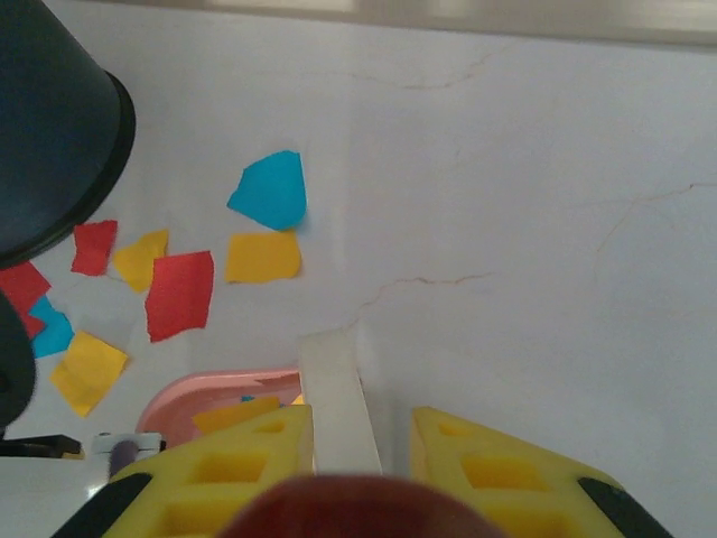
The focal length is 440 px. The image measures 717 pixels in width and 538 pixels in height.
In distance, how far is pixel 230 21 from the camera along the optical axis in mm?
438

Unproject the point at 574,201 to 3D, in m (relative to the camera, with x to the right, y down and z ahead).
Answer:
(0.149, -0.046, 0.300)

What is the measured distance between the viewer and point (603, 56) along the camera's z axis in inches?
13.50

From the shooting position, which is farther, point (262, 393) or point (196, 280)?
point (196, 280)

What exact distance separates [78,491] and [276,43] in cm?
39.4

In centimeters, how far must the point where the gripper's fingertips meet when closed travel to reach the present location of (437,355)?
18.9

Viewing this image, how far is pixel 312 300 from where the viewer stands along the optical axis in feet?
0.998

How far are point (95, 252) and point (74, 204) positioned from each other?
0.045 meters

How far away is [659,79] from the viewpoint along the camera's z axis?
32.6 centimetres

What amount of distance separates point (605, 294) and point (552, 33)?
24.1 centimetres

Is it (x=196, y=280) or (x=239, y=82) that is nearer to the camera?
(x=196, y=280)

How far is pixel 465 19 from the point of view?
0.388 m

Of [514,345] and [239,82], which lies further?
[239,82]

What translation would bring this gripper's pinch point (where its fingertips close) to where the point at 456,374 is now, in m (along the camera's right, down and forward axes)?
(0.060, 0.031, 0.174)

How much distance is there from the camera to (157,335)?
0.314 metres

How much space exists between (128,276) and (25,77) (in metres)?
0.151

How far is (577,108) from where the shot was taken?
328 millimetres

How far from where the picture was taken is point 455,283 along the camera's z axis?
291mm

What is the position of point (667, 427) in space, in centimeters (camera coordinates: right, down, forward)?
(17.0, 8.7, 23.8)

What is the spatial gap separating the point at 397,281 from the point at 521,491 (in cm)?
23.9

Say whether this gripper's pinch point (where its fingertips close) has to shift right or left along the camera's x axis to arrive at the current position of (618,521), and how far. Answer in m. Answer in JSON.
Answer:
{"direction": "right", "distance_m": 0.032}

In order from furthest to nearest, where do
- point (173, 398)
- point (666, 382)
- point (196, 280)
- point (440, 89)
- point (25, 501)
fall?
1. point (440, 89)
2. point (196, 280)
3. point (173, 398)
4. point (666, 382)
5. point (25, 501)

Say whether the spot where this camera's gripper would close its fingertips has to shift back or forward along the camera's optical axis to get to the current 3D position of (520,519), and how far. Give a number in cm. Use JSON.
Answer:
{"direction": "back", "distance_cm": 3.3}

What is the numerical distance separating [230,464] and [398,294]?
0.748ft

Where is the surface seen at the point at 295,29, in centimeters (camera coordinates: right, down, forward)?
(-5.8, -22.8, 41.7)

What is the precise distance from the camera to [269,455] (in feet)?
0.231

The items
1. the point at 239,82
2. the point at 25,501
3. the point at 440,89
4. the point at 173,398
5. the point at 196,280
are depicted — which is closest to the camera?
the point at 25,501
